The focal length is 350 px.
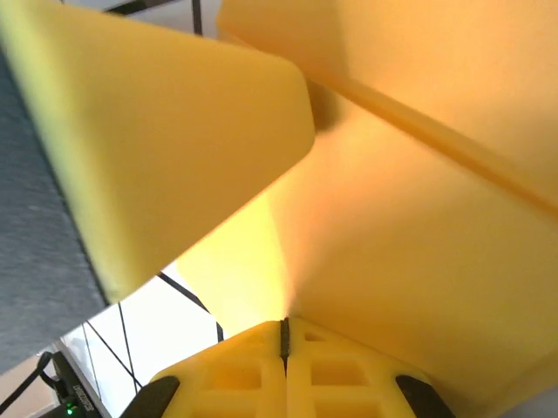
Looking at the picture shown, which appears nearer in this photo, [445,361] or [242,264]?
[445,361]

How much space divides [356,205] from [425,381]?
0.036m

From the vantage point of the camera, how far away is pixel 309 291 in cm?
8.6

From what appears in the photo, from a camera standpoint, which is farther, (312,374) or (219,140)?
(312,374)

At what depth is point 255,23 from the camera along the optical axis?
7.5cm

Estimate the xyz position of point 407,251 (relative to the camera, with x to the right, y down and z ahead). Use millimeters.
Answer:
(24, 7, 65)

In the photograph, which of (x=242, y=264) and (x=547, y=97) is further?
(x=242, y=264)

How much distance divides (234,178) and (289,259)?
44 mm

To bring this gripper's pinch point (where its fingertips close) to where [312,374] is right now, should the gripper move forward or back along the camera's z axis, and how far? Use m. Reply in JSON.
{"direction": "back", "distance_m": 0.024}

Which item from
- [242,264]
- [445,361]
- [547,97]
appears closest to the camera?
[547,97]

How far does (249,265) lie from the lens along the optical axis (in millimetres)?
101

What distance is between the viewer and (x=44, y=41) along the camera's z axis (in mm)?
33

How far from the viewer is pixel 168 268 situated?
0.139m

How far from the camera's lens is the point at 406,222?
63 millimetres

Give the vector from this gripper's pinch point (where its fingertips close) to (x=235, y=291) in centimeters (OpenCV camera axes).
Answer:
(-1.6, -0.9, 1.7)

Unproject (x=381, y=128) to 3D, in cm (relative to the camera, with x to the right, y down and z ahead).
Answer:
(1.8, -1.5, 6.2)

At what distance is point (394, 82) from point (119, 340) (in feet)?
0.749

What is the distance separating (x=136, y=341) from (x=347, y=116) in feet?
0.611

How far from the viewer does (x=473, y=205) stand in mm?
55

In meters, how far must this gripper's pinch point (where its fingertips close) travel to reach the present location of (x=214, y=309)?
0.039

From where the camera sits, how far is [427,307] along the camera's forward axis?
65 mm

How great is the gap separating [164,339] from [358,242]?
129mm

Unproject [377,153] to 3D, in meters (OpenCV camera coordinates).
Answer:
(0.018, -0.011, 0.064)

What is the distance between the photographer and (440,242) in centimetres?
6.0

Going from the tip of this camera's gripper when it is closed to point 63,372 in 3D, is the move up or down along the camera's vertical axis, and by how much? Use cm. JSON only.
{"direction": "down", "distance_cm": 14.5}

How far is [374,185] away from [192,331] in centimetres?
10.6

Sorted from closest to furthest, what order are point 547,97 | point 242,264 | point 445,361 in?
1. point 547,97
2. point 445,361
3. point 242,264
